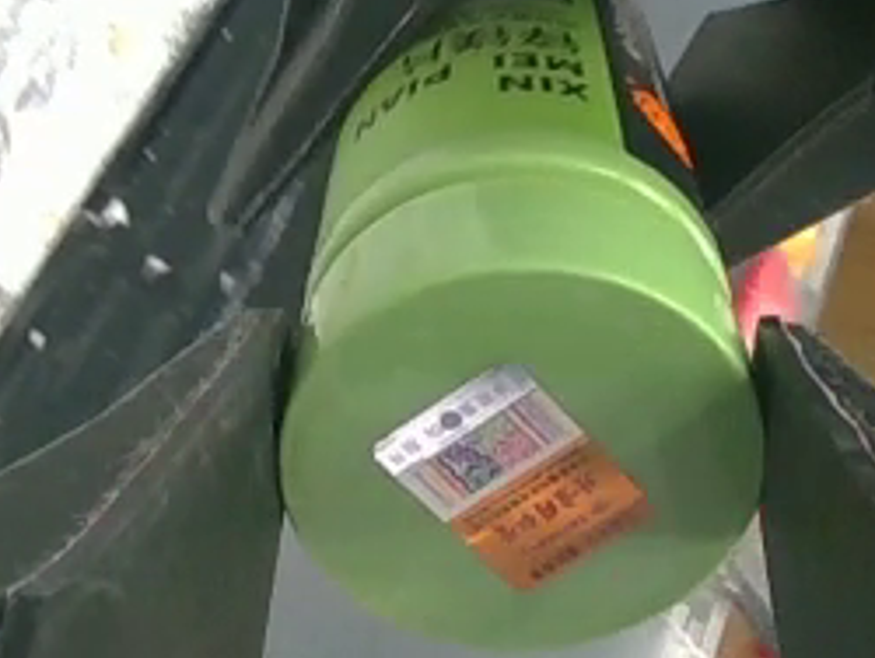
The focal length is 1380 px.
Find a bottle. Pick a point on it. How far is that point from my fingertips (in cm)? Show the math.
Where the fingertips would meet: at (523, 347), depth ~ 14.9 cm
Bottle: at (512, 344), depth ~ 13.0 cm
Ahead = object depth - fingertip depth = 13.0 - 14.9 = -1.9 cm
Right of the fingertips ~ -0.1 cm
Down from the fingertips ~ -0.3 cm
Straight-line distance = sqrt(ahead**2 + right**2 + down**2) = sqrt((-1.9)**2 + (-0.1)**2 + (-0.3)**2) = 1.9 cm
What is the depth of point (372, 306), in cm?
12.9
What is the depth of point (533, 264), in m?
0.127
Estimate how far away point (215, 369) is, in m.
0.122
